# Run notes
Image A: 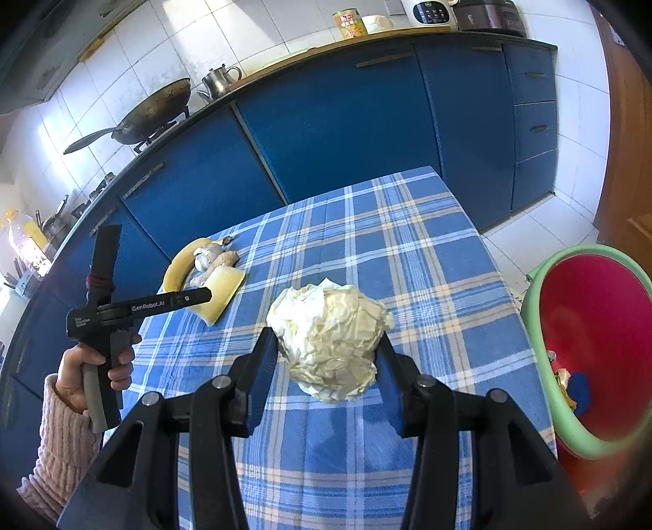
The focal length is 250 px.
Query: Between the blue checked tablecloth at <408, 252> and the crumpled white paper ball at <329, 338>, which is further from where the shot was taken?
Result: blue checked tablecloth
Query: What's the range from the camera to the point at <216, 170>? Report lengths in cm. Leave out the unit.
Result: 52.4
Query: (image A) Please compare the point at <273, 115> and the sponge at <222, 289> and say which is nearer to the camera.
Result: sponge at <222, 289>
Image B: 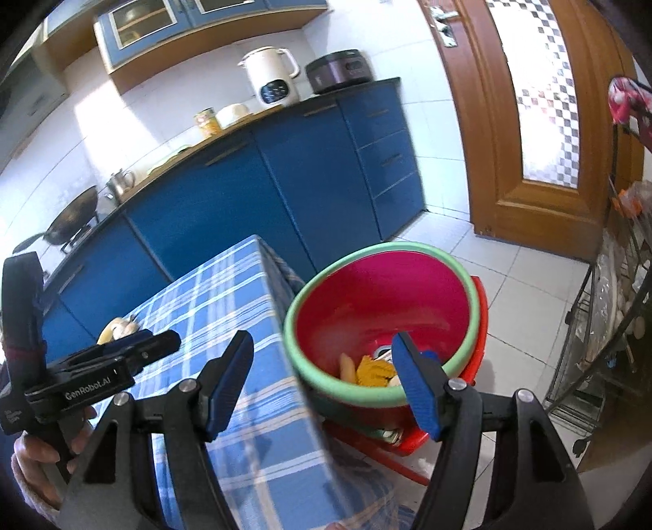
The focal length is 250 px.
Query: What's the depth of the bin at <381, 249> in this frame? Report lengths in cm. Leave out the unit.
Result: 38.6
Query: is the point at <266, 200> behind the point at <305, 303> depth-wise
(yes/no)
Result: Yes.
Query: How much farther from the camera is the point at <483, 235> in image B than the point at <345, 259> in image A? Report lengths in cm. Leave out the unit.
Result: 74.5
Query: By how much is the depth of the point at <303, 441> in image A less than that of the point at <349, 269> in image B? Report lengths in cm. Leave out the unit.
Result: 23.4
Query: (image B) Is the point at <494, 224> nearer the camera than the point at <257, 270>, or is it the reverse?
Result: point at <257, 270>
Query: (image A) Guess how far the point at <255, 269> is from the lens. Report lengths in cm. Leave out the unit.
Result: 34.3
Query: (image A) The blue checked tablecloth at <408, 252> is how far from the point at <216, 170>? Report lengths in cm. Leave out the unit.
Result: 48.8
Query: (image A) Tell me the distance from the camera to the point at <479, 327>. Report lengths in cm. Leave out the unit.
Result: 17.4
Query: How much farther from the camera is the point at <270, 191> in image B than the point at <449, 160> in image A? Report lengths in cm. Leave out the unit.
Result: 16.4
